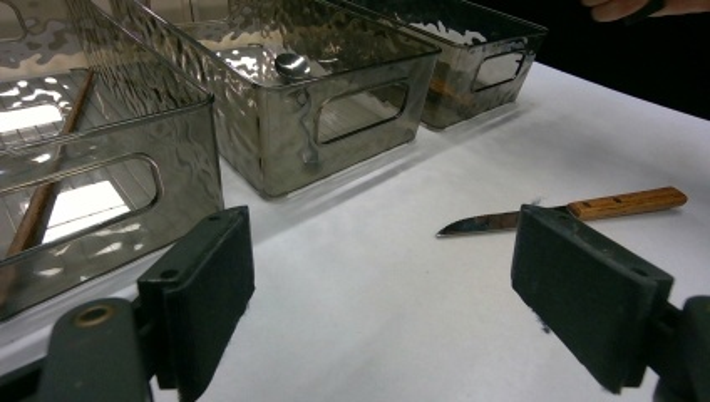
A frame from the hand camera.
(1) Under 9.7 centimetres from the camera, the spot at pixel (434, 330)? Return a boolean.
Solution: false
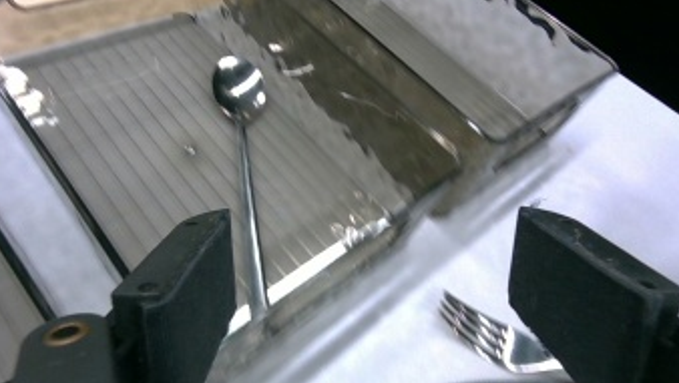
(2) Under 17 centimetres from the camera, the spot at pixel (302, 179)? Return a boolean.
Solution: false
